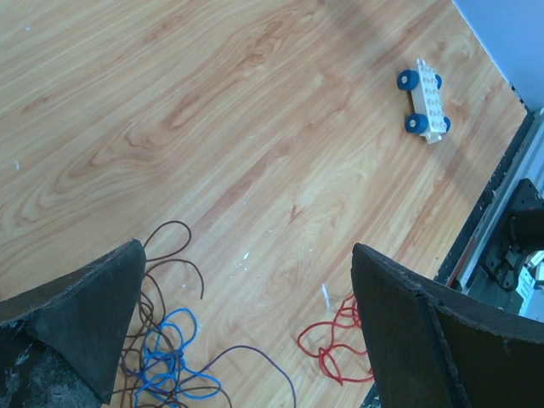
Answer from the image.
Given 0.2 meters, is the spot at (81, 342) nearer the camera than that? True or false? True
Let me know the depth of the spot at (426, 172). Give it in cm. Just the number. 53
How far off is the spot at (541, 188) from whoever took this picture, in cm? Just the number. 66
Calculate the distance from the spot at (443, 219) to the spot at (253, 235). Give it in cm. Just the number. 30
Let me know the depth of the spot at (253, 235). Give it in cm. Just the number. 38
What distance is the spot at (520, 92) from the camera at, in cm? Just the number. 75
